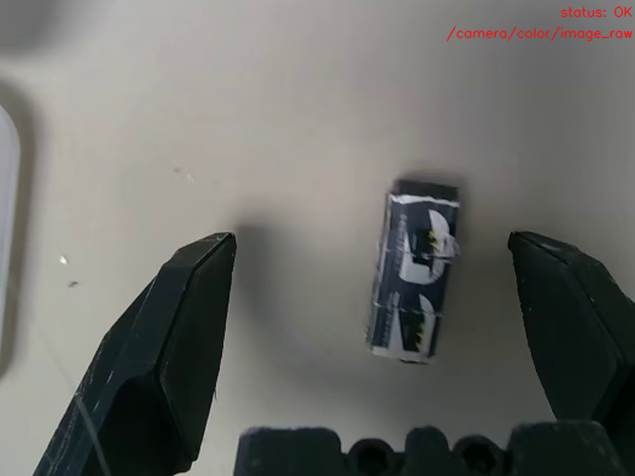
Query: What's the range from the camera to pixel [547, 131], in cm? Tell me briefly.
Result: The depth of pixel [547, 131] is 11.9 centimetres.
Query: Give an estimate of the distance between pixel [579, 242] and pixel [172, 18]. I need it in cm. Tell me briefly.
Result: Straight-line distance, pixel [579, 242] to pixel [172, 18]: 11.9 centimetres.
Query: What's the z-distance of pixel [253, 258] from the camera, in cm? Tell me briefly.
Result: Looking through the camera, pixel [253, 258] is about 12.7 centimetres away.
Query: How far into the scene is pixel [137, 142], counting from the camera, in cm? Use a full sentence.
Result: The distance from the camera to pixel [137, 142] comes out to 12.6 centimetres.
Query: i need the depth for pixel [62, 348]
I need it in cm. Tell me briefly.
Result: Along the camera's viewing axis, pixel [62, 348] is 13.2 centimetres out.
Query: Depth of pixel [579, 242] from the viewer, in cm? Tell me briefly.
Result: Pixel [579, 242] has a depth from the camera of 12.1 centimetres.
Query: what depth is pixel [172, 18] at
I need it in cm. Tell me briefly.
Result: The depth at pixel [172, 18] is 12.2 centimetres.
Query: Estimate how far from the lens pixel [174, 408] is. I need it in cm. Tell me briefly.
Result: Along the camera's viewing axis, pixel [174, 408] is 8.3 centimetres out.
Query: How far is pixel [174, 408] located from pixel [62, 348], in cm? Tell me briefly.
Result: The distance separating pixel [174, 408] and pixel [62, 348] is roughly 6.6 centimetres.
